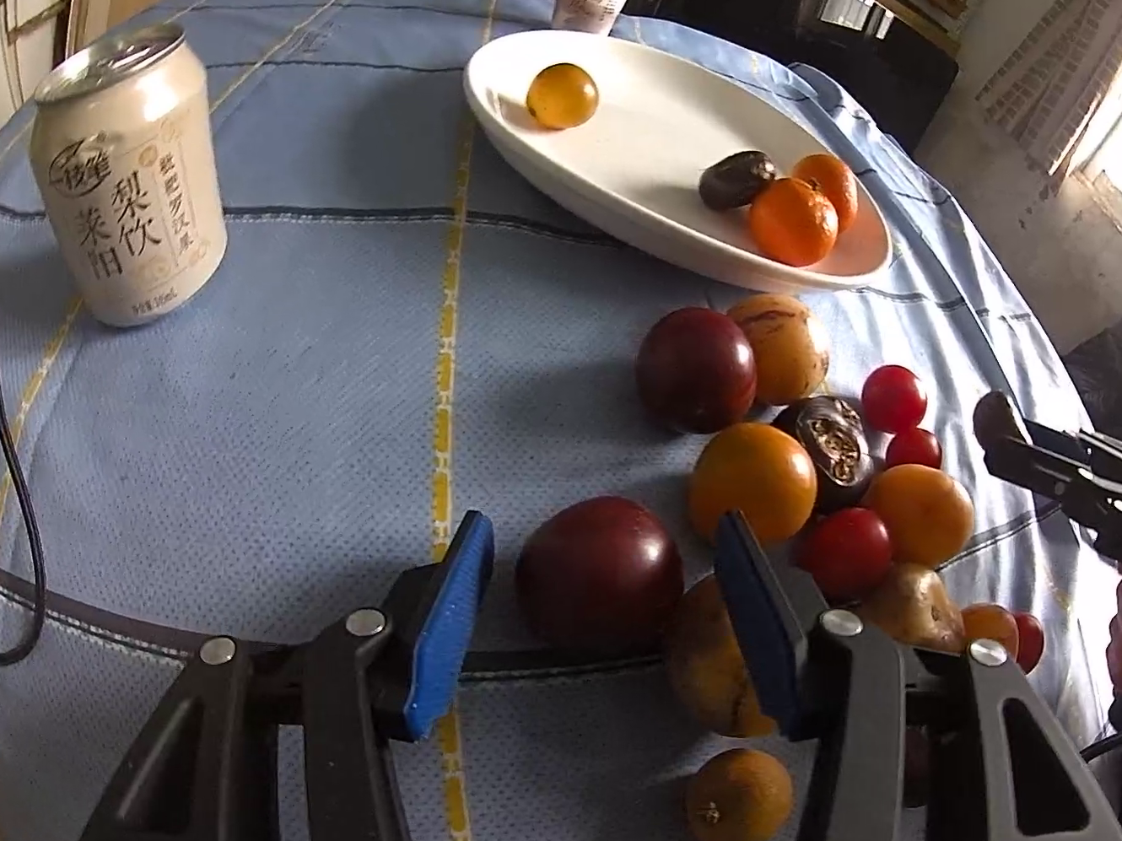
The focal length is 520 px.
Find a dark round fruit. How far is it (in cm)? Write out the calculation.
Location: (695, 363)
Edges: (695, 307), (695, 432)
Apparent size = 432 − 307 = 125 px
Physical size ≈ 3.8 cm
Depth = focal length × physical size ÷ apparent size = 520 × 3.8 ÷ 125 = 15.8 cm
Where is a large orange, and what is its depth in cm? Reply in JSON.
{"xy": [925, 511], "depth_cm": 14.5}
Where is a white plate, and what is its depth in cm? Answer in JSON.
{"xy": [630, 169], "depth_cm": 25.4}
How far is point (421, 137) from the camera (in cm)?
22.6
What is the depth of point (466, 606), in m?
0.092
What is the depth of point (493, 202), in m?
0.210
